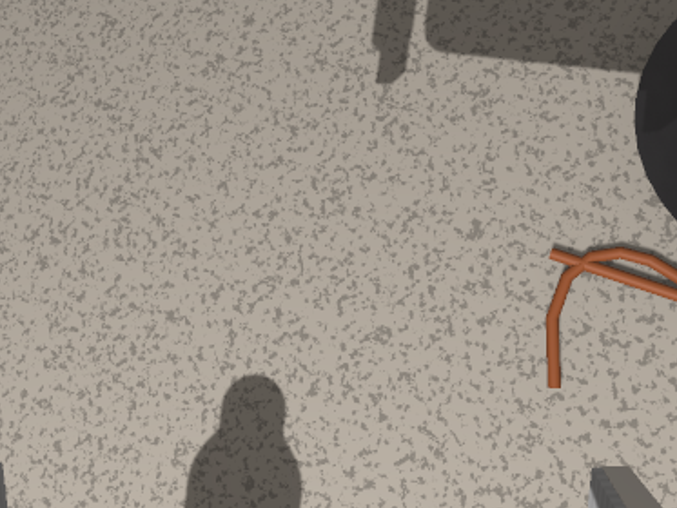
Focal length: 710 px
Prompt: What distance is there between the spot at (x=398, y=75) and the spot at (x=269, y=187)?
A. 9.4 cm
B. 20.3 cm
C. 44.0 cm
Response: A. 9.4 cm

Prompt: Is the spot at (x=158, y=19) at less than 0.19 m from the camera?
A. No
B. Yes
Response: A. No

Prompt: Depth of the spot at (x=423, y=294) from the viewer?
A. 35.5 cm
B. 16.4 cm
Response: A. 35.5 cm

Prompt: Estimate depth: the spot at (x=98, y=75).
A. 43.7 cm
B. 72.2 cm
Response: A. 43.7 cm

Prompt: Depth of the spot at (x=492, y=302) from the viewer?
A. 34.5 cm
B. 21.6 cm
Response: A. 34.5 cm

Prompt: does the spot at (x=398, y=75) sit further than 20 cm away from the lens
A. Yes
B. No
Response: A. Yes

